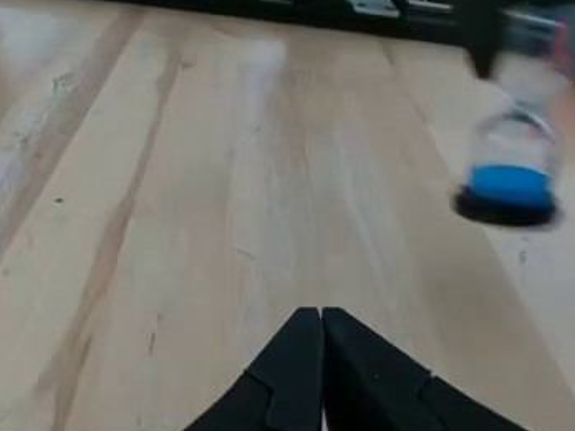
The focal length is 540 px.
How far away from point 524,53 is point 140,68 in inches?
11.53

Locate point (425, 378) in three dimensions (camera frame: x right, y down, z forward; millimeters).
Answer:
(19, 22, 74)

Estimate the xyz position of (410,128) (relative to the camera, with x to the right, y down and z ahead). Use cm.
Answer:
(8.7, -6.2, 39.3)

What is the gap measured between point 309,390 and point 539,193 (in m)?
0.187

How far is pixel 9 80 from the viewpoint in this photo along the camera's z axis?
36.4 centimetres

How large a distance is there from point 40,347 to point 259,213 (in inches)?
4.97

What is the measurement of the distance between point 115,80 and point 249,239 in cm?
20.0

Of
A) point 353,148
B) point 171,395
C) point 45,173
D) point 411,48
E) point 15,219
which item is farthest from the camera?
point 411,48

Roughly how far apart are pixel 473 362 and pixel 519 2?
0.138 metres

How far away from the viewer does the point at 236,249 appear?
25.2 centimetres

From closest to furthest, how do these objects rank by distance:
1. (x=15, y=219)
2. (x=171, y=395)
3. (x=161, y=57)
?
(x=171, y=395) → (x=15, y=219) → (x=161, y=57)

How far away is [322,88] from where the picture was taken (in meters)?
0.432

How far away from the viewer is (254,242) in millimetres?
259

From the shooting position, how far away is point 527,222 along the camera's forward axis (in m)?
0.227

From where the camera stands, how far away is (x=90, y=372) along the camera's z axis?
0.185m

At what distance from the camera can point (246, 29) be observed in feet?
1.737

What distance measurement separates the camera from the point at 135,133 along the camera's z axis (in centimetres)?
32.9

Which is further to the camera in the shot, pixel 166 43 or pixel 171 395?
pixel 166 43

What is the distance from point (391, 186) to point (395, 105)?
0.408 feet

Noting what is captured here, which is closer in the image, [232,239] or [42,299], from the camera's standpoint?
[42,299]

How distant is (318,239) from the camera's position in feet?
0.884

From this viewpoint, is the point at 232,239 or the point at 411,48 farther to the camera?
the point at 411,48

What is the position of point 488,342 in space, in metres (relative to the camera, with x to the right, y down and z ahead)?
(0.084, 0.054, 0.228)
